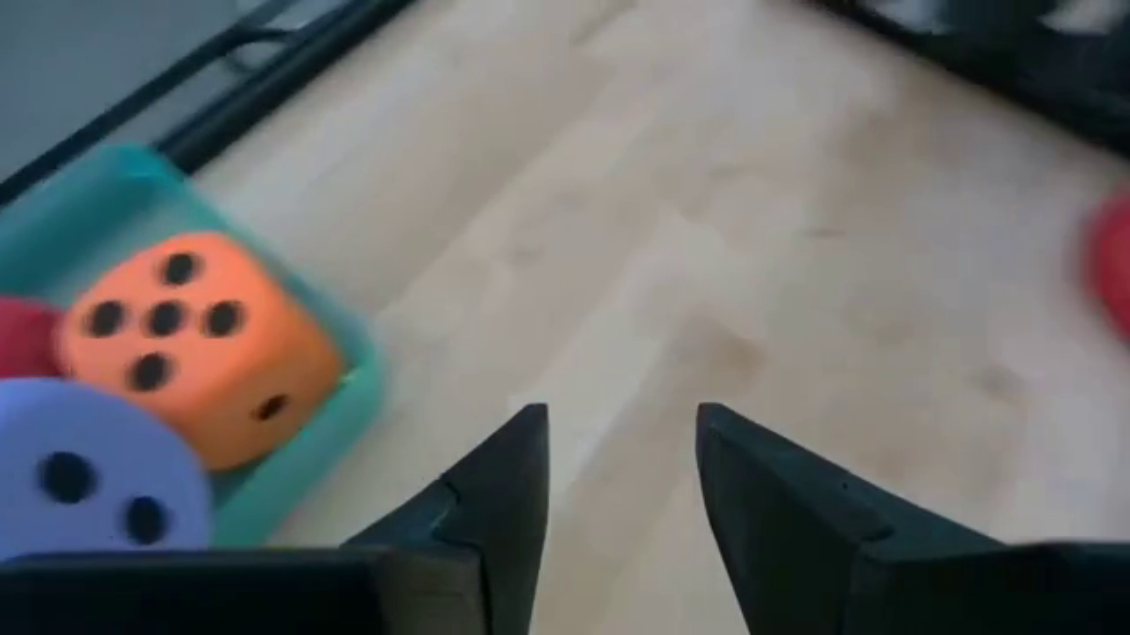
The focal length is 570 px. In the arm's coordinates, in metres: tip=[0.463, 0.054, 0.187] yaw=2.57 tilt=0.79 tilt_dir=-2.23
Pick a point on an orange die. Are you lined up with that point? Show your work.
Orange die: pixel (186, 344)
Going straight down, the gripper lands at: (557, 527)
Error right in the picture: about -0.153 m
Error up in the picture: about 0.059 m
Picture right, in the arm's axes = (cos(yaw), sin(yaw)) = (cos(2.57), sin(2.57)) = (-0.841, 0.541)
Picture up, in the arm's axes = (-sin(yaw), cos(yaw)) = (-0.541, -0.841)
Move = error right * picture right + error up * picture up = -0.153 * (-0.841, 0.541) + 0.059 * (-0.541, -0.841) = (0.097, -0.132) m
New position = tip + move = (0.463, 0.054) + (0.097, -0.132) = (0.560, -0.078) m
Distance to move = sqrt(0.097^2 + (-0.132)^2) = 0.164 m
Lined up (within 0.02 m)? 0.164 >= 0.02, so no
